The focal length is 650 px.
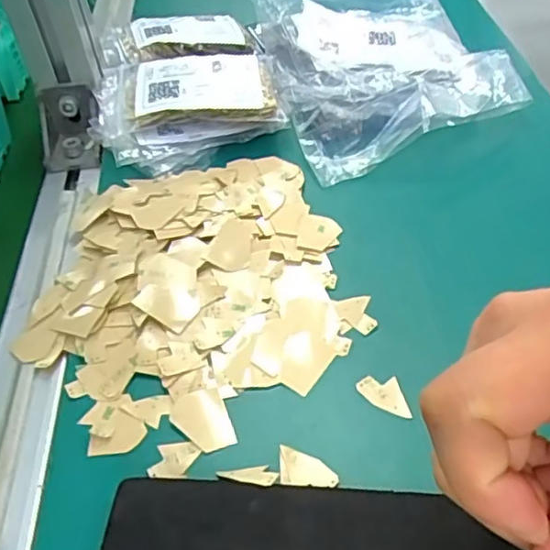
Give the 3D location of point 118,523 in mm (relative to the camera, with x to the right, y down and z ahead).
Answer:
(-58, 92, 242)

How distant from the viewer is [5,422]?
29.2 cm

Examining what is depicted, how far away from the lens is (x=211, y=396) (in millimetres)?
290

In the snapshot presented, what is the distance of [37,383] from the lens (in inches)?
11.92

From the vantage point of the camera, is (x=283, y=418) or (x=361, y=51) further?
(x=361, y=51)

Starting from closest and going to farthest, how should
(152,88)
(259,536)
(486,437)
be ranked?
(486,437)
(259,536)
(152,88)

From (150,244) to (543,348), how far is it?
0.242m

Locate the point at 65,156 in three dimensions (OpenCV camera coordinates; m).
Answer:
(-0.136, -0.077, 0.420)

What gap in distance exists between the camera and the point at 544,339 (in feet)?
0.470

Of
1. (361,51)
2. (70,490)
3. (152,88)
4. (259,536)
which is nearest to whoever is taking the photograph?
(259,536)

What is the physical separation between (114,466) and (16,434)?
5.1 cm

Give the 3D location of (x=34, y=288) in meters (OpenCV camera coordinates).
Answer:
(-0.128, 0.007, 0.345)

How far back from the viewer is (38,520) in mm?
259

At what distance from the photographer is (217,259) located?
34.0 cm

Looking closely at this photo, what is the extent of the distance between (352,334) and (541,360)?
0.172 meters

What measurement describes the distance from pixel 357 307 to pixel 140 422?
0.116 meters

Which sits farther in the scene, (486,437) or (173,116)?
(173,116)

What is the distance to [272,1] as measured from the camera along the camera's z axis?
1.602 ft

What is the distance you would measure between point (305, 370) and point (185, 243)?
100 mm

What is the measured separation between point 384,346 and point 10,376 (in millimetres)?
177

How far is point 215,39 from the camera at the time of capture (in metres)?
0.482

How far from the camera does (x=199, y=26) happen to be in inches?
18.85

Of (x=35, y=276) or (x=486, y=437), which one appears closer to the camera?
(x=486, y=437)
